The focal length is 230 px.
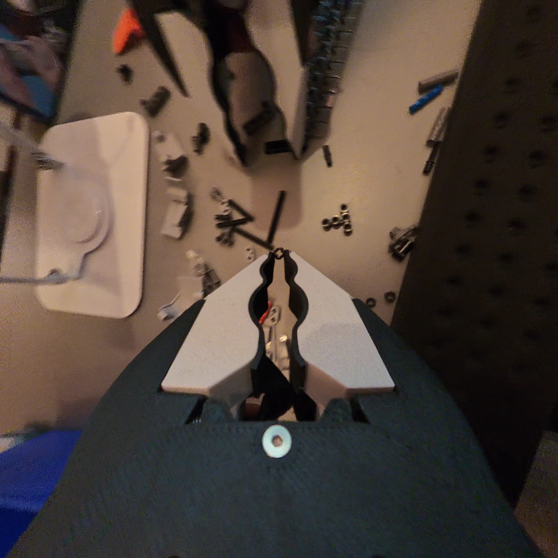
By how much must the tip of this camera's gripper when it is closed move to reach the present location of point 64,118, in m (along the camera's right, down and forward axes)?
(-0.267, -0.185, 0.140)

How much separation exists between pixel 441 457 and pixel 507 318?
14.8cm

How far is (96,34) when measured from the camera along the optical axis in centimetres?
27.5

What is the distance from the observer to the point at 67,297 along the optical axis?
0.286 metres

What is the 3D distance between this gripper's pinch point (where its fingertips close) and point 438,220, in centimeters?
11.4

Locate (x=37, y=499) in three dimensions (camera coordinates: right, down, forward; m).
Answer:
(-0.167, 0.152, 0.162)

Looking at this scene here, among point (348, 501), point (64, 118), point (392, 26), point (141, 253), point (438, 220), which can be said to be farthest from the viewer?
point (64, 118)

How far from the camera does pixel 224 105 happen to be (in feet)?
0.565

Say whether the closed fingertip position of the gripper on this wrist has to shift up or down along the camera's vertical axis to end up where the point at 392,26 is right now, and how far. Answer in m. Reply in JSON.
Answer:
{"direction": "up", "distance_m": 0.185}

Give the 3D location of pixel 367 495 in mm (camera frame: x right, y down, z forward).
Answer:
(16, 39, 42)

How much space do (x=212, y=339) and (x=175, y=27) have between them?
0.180 m

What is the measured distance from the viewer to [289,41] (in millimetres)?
135

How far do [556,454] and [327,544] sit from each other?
0.992 metres

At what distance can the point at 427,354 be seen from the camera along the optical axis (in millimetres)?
161

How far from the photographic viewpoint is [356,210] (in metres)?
0.194

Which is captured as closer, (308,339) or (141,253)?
(308,339)

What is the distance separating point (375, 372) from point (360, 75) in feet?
0.769

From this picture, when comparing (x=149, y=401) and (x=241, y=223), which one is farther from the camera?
(x=241, y=223)

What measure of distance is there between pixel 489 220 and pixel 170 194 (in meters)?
0.264

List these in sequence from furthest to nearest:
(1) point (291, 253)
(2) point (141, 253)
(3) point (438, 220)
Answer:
1. (2) point (141, 253)
2. (3) point (438, 220)
3. (1) point (291, 253)

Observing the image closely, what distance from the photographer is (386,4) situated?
187 millimetres

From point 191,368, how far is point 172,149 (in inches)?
9.90

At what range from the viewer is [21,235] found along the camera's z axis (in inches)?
12.39

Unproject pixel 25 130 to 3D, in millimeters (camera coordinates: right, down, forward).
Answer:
(-339, -197, 312)

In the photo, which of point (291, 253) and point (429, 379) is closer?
point (429, 379)

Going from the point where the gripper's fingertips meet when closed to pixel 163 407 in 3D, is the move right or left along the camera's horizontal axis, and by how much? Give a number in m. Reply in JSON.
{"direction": "left", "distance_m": 0.029}

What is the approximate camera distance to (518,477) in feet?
0.487
